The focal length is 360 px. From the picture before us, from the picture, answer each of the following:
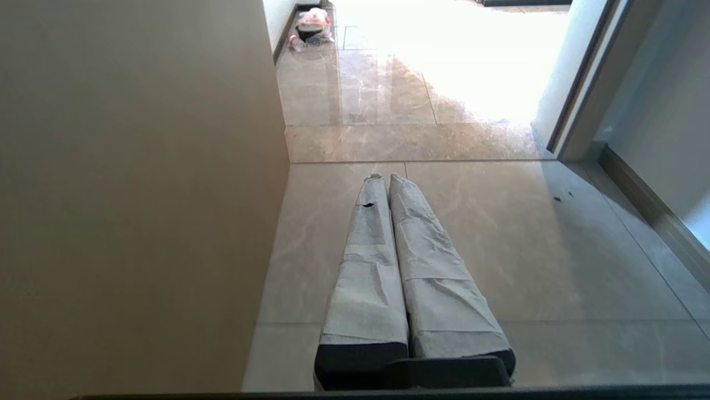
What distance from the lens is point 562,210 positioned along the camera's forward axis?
1094 mm

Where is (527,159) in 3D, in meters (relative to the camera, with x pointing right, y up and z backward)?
(0.606, 0.162, -1.284)

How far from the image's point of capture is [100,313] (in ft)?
1.158

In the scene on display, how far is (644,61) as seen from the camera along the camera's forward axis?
41.01 inches

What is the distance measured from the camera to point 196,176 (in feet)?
1.838

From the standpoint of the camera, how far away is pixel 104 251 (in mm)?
360

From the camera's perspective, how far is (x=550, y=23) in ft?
7.705

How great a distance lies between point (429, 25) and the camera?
2.361 m

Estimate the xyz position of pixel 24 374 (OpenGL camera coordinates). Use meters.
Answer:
(-0.252, -0.128, -0.274)

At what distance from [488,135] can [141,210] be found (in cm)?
127.3

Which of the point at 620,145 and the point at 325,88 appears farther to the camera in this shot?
the point at 325,88

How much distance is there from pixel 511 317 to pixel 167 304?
0.726 m

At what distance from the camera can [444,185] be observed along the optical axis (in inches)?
46.87

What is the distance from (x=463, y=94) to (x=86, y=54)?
1.553 meters

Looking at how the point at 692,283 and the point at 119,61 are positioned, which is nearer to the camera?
the point at 119,61

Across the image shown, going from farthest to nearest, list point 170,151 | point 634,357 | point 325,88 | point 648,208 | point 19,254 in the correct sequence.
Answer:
point 325,88
point 648,208
point 634,357
point 170,151
point 19,254

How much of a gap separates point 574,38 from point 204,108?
1.147 m

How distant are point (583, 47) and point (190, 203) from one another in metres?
1.183

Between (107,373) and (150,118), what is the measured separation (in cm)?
28.7

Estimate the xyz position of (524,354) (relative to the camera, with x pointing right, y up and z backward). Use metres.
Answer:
(0.362, -0.322, -0.777)

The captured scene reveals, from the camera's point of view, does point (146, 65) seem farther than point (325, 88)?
No

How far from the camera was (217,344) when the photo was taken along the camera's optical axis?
62.4 centimetres

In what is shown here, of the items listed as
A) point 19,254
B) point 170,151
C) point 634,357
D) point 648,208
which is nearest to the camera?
point 19,254
